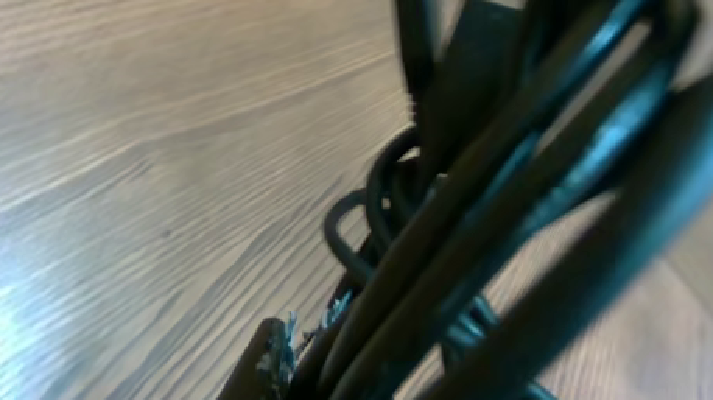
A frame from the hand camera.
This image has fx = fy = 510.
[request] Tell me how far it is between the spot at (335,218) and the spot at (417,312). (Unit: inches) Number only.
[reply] 13.6
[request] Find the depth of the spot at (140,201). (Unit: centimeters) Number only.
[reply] 32.7
